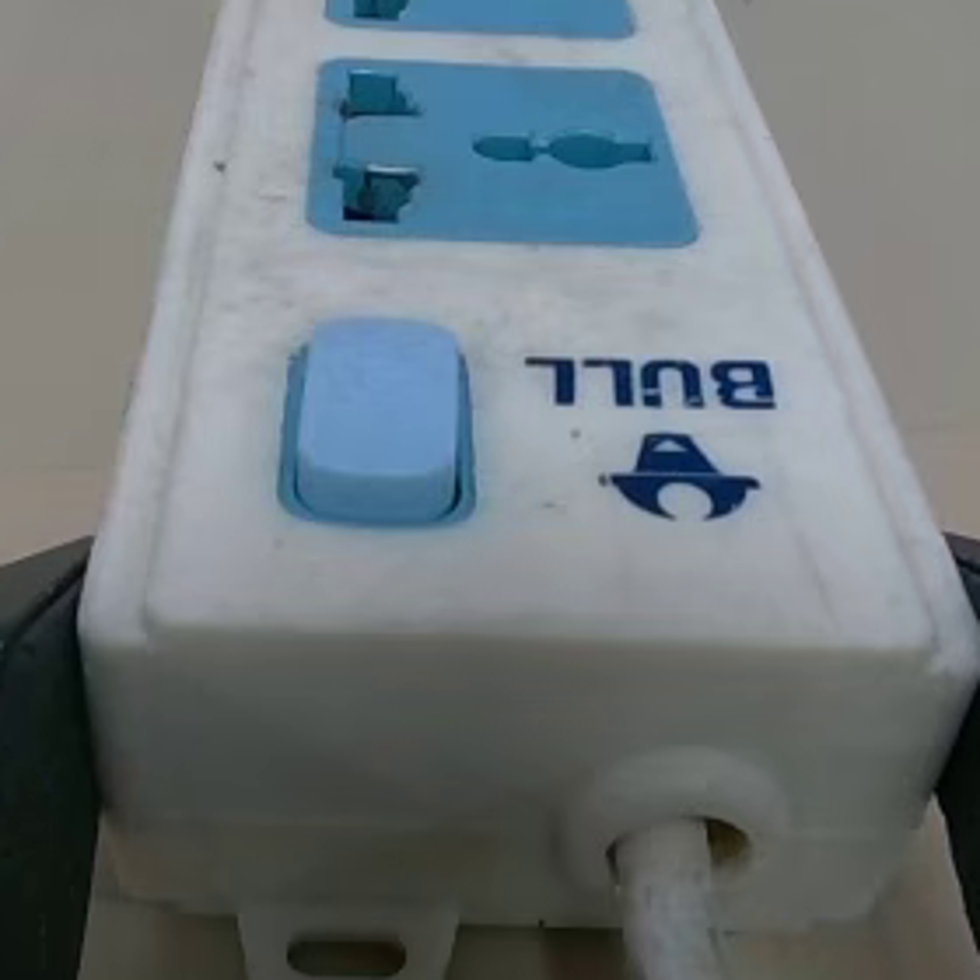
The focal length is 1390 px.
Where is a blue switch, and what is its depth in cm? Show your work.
Pixel: (379, 414)
Edge pixels: (285, 423), (467, 423)
Apparent size = 467 - 285 = 182 px
Physical size ≈ 1.2 cm
Distance from the camera = focal length * physical size / apparent size = 1390 * 1.2 / 182 = 9.2 cm
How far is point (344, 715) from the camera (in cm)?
8.4
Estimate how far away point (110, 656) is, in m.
0.081
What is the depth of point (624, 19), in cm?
14.3
